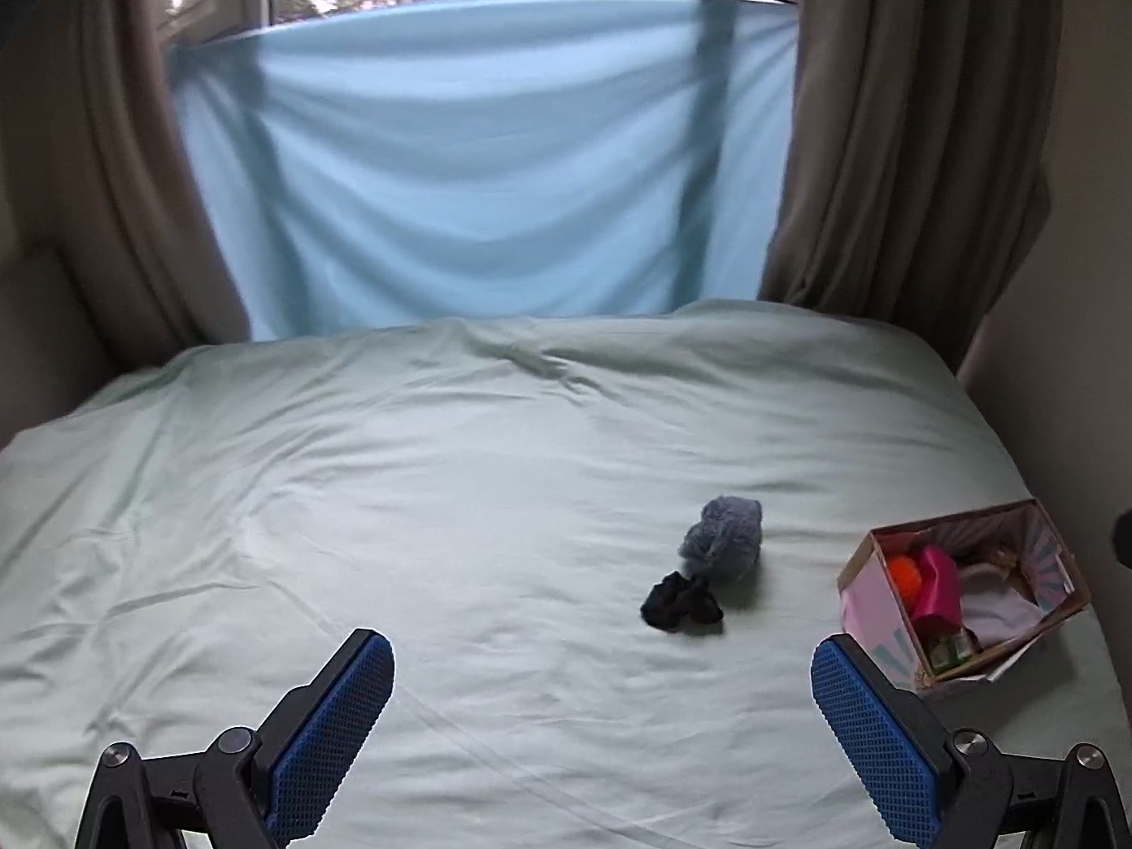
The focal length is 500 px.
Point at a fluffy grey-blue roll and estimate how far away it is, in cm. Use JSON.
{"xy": [724, 544], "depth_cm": 49.4}
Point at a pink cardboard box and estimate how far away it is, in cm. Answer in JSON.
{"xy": [877, 621], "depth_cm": 44.1}
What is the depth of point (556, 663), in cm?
47.3
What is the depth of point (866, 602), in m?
0.464
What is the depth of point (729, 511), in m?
0.500
